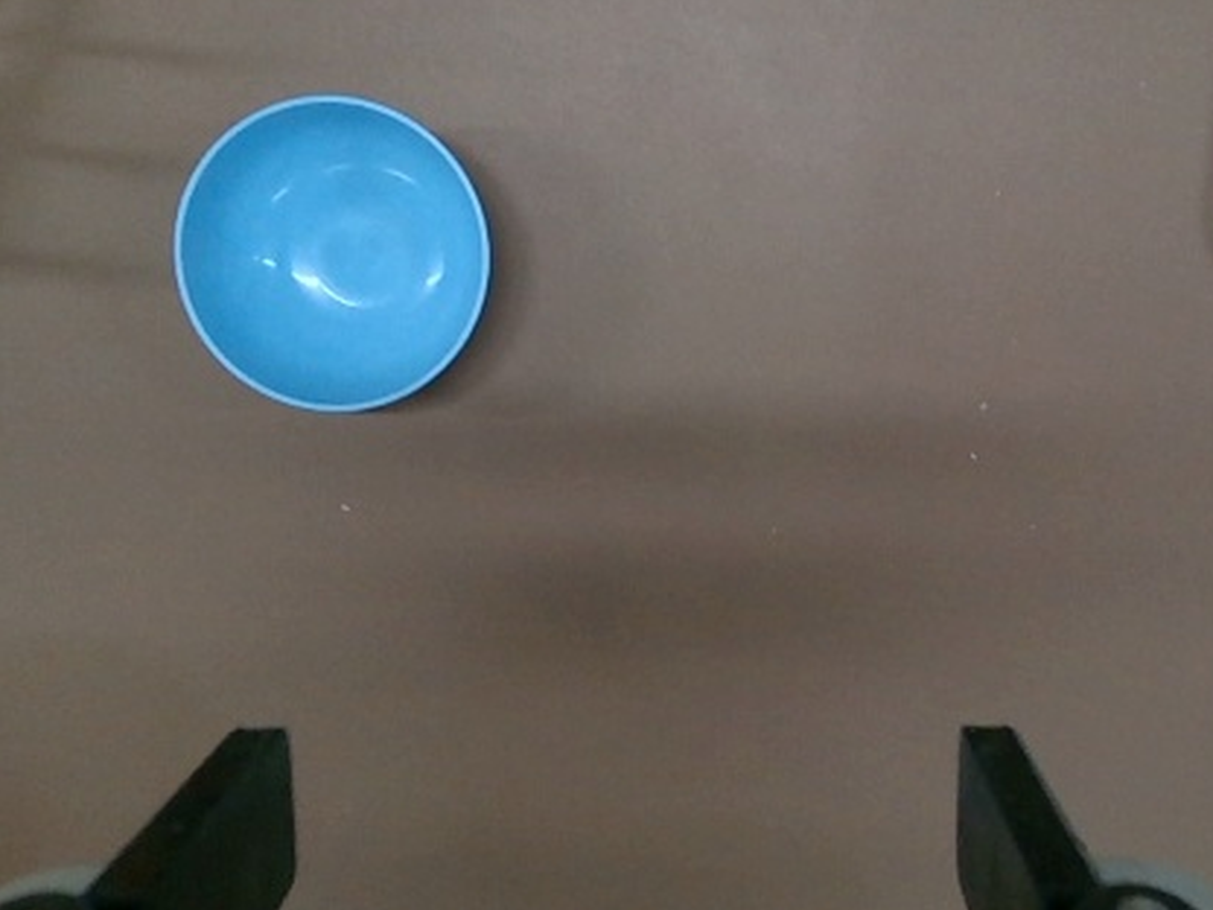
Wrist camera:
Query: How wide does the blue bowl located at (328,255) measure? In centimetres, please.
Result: 13.4 cm
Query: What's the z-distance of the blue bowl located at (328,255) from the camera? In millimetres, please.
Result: 518 mm
